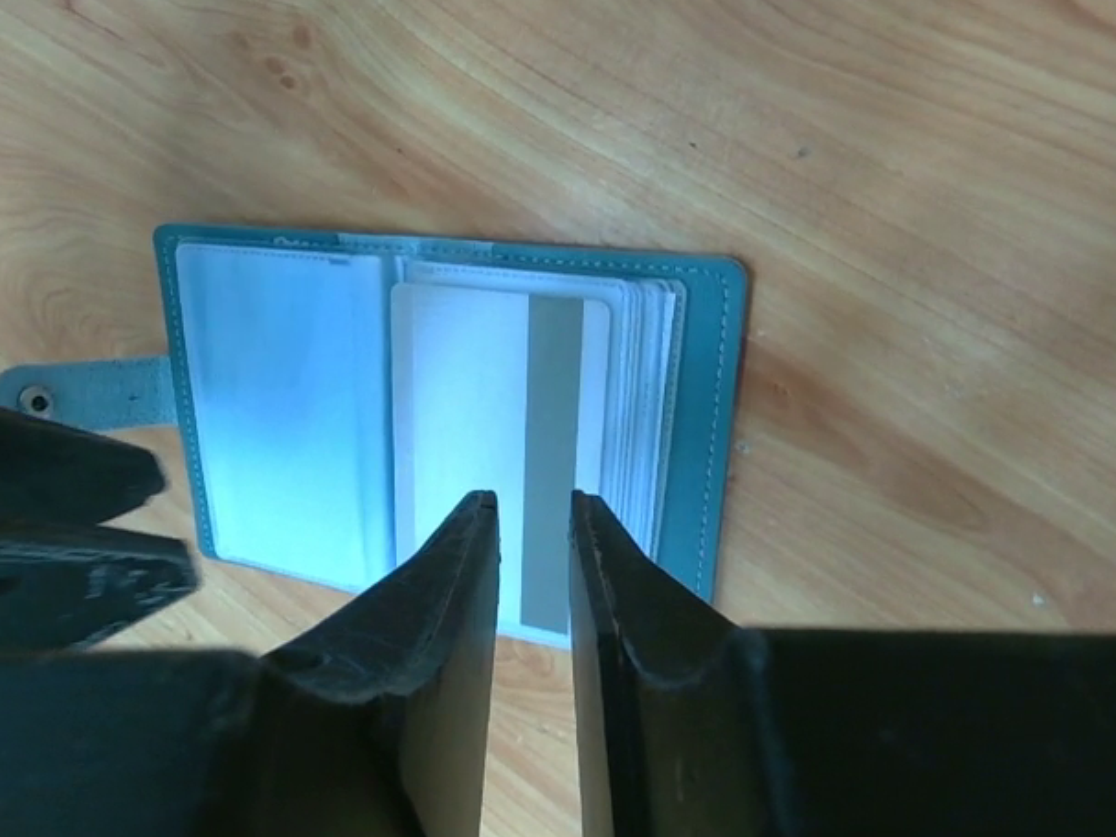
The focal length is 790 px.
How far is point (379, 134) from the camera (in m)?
0.193
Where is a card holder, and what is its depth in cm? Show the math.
Location: (314, 314)
Opposite edges: (352, 589), (375, 236)
Apparent span = sqrt((375 - 352)**2 + (589 - 236)**2) = 354 px
Actual span ~ 10.1 cm
Distance = focal length * actual span / apparent span = 790 * 10.1 / 354 = 22.5 cm
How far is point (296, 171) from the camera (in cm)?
20.4
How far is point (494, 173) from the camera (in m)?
0.185
